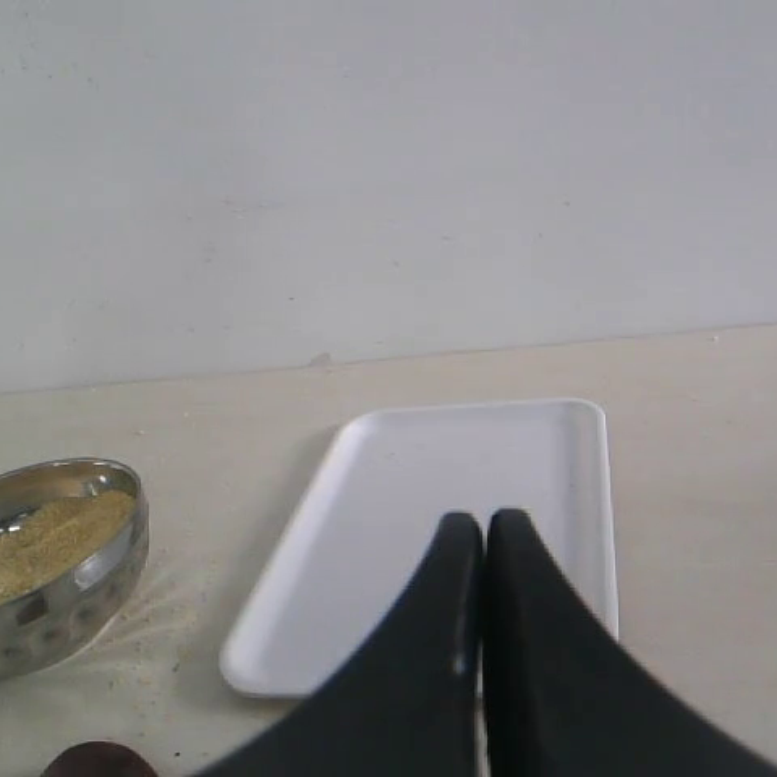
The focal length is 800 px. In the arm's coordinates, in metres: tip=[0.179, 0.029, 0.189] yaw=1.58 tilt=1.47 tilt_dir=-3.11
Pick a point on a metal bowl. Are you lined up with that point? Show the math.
Metal bowl: at (26, 632)
Spot straight below the gripper: below the image
Gap right in the image ≈ -0.240 m
Gap up in the image ≈ 0.187 m
Image right, in the arm's axes = (cos(yaw), sin(yaw)) = (cos(1.58), sin(1.58)) = (-0.009, 1.000)
Image up, in the arm's axes = (-sin(yaw), cos(yaw)) = (-1.000, -0.009)
Move = gap right × image right + gap up × image up = -0.240 × (-0.009, 1.000) + 0.187 × (-1.000, -0.009) = (-0.185, -0.242) m
New position = tip + move = (0.179, 0.029) + (-0.185, -0.242) = (-0.006, -0.213) m
Distance to move = √((-0.185)² + (-0.242)²) = 0.305 m
Lined up (within 0.02 m)? 0.305 ≥ 0.02, so no
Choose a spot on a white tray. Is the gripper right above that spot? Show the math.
White tray: at (400, 468)
Spot straight below the gripper: below the image
Gap right in the image ≈ -0.091 m
Gap up in the image ≈ 0.364 m
Image right, in the arm's axes = (cos(yaw), sin(yaw)) = (cos(1.58), sin(1.58)) = (-0.009, 1.000)
Image up, in the arm's axes = (-sin(yaw), cos(yaw)) = (-1.000, -0.009)
Move = gap right × image right + gap up × image up = -0.091 × (-0.009, 1.000) + 0.364 × (-1.000, -0.009) = (-0.363, -0.094) m
New position = tip + move = (0.179, 0.029) + (-0.363, -0.094) = (-0.184, -0.065) m
Distance to move = √((-0.363)² + (-0.094)²) = 0.375 m
Lined up (within 0.02 m)? 0.375 ≥ 0.02, so no
